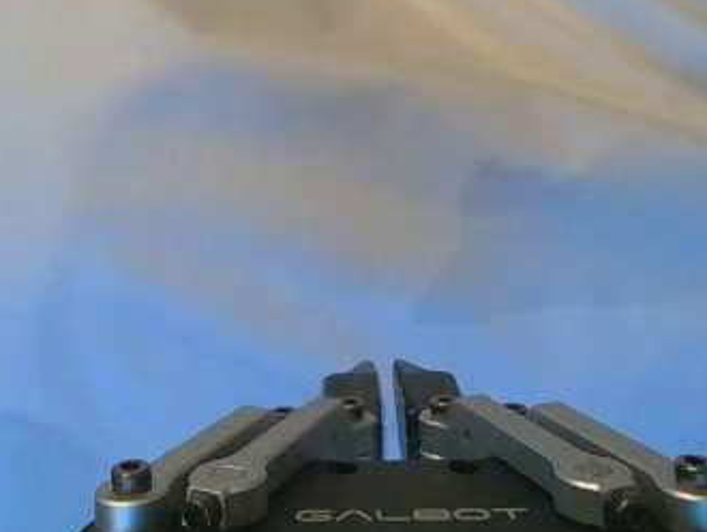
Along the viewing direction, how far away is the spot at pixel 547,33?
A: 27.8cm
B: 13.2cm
A
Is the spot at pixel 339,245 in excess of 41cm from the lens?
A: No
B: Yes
A
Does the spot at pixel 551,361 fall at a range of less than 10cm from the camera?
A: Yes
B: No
B
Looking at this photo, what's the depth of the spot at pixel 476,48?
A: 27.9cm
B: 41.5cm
A
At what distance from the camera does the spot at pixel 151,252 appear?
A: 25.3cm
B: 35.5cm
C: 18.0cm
A
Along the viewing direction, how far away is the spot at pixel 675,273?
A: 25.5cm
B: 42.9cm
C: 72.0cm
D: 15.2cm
A
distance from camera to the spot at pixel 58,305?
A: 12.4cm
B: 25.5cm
B
